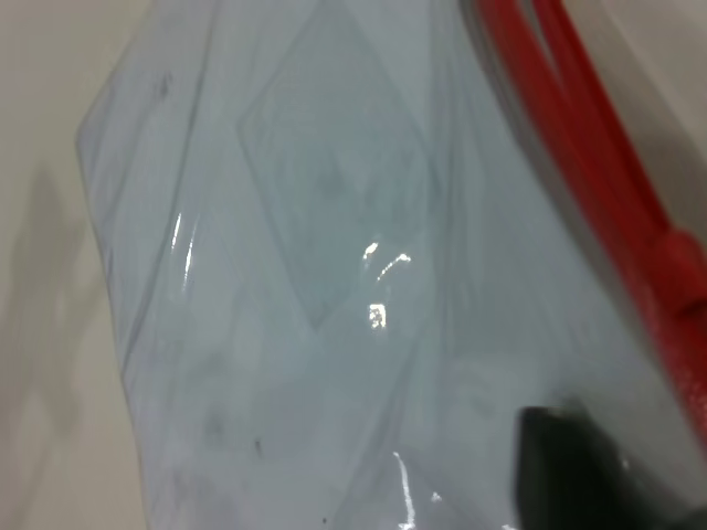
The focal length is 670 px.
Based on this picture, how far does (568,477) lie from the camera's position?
9.9 centimetres
